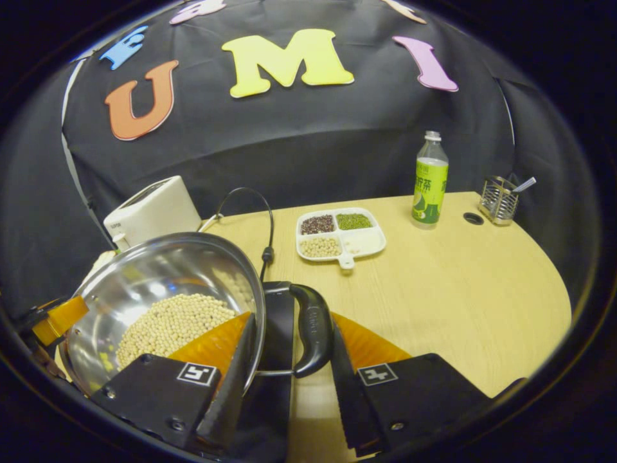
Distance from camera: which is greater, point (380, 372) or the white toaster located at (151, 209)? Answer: The white toaster located at (151, 209).
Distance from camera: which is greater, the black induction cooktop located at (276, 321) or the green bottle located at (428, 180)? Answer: The green bottle.
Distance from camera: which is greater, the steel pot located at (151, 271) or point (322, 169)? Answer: Point (322, 169).
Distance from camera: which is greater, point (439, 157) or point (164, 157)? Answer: Point (164, 157).
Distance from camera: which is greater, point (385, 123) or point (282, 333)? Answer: Point (385, 123).
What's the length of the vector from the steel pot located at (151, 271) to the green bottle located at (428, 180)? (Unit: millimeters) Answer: 473 mm.
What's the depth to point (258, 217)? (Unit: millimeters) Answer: 509 mm.
